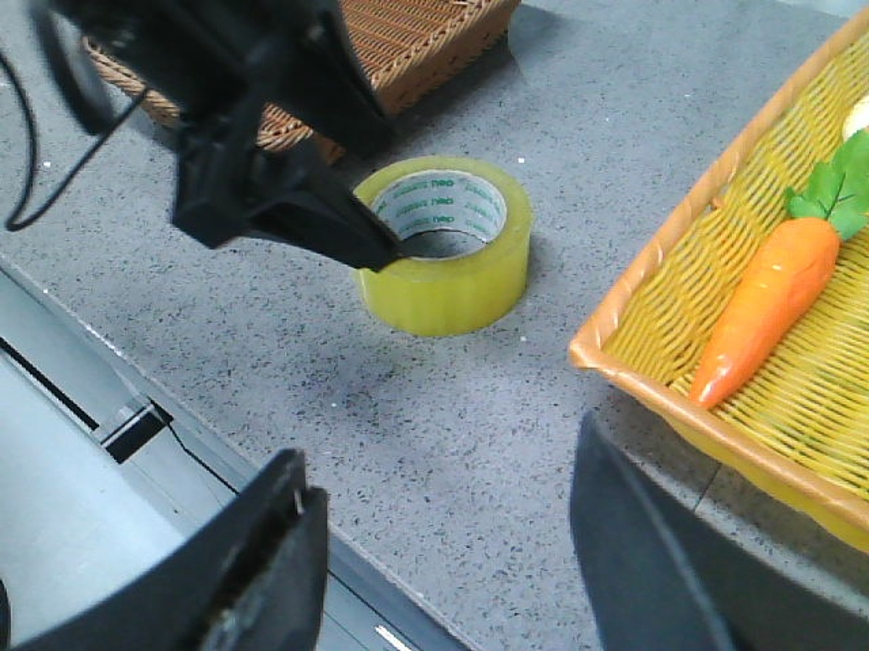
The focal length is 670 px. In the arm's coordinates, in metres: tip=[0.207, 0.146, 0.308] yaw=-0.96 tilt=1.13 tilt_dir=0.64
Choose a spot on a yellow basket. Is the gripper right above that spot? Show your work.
Yellow basket: at (792, 430)
Spot straight below the gripper: below the picture
Error right in the picture ≈ 0.161 m
Error up in the picture ≈ 0.127 m
Picture right, in the arm's axes = (cos(yaw), sin(yaw)) = (cos(-0.96), sin(-0.96)) = (0.574, -0.819)
Picture up, in the arm's axes = (-sin(yaw), cos(yaw)) = (0.819, 0.574)
Move = error right × picture right + error up × picture up = 0.161 × (0.574, -0.819) + 0.127 × (0.819, 0.574) = (0.196, -0.059) m
Target = tip + move = (0.207, 0.146) + (0.196, -0.059) = (0.403, 0.087) m
Distance to move = √(0.196² + (-0.059)²) = 0.205 m
Lined up (within 0.02 m)? 0.205 ≥ 0.02, so no
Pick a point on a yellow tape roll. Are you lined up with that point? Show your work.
Yellow tape roll: at (432, 297)
Spot straight below the gripper: below the picture
Error right in the picture ≈ -0.013 m
Error up in the picture ≈ 0.202 m
Picture right, in the arm's axes = (cos(yaw), sin(yaw)) = (cos(-0.96), sin(-0.96)) = (0.574, -0.819)
Picture up, in the arm's axes = (-sin(yaw), cos(yaw)) = (0.819, 0.574)
Move = error right × picture right + error up × picture up = -0.013 × (0.574, -0.819) + 0.202 × (0.819, 0.574) = (0.158, 0.127) m
Target = tip + move = (0.207, 0.146) + (0.158, 0.127) = (0.365, 0.273) m
Distance to move = √(0.158² + 0.127²) = 0.203 m
Lined up (within 0.02 m)? 0.203 ≥ 0.02, so no
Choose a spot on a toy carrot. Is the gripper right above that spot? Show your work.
Toy carrot: at (785, 277)
Spot straight below the gripper: below the picture
Error right in the picture ≈ 0.171 m
Error up in the picture ≈ 0.196 m
Picture right, in the arm's axes = (cos(yaw), sin(yaw)) = (cos(-0.96), sin(-0.96)) = (0.574, -0.819)
Picture up, in the arm's axes = (-sin(yaw), cos(yaw)) = (0.819, 0.574)
Move = error right × picture right + error up × picture up = 0.171 × (0.574, -0.819) + 0.196 × (0.819, 0.574) = (0.259, -0.028) m
Target = tip + move = (0.207, 0.146) + (0.259, -0.028) = (0.466, 0.118) m
Distance to move = √(0.259² + (-0.028)²) = 0.261 m
Lined up (within 0.02 m)? 0.261 ≥ 0.02, so no
